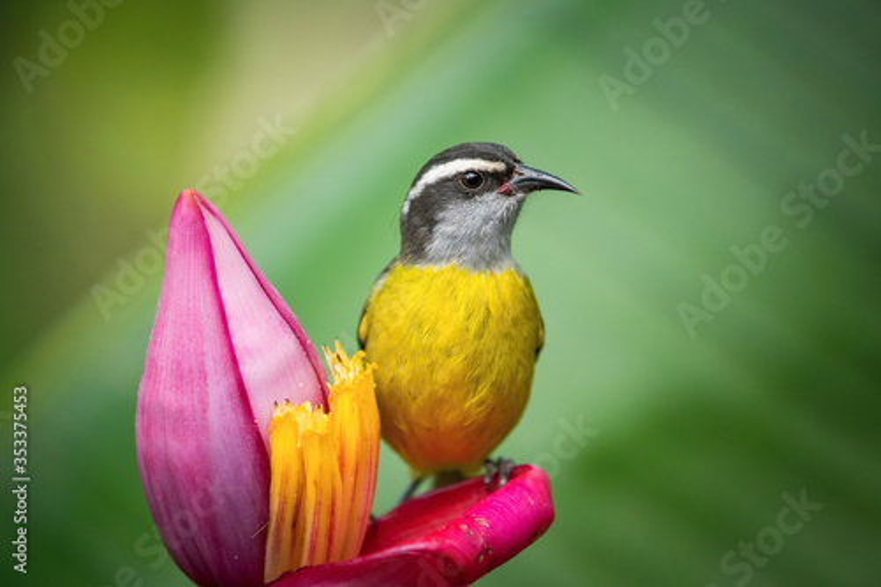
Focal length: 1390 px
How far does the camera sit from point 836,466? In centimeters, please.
Approximately 38.4 cm
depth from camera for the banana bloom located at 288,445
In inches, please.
Approximately 10.3 in
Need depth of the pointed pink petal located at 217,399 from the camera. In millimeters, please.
Approximately 258 mm
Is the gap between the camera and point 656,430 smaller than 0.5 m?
Yes
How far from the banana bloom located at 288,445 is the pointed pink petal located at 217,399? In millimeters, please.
Approximately 16 mm
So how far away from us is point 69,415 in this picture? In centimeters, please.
Approximately 37.8 cm
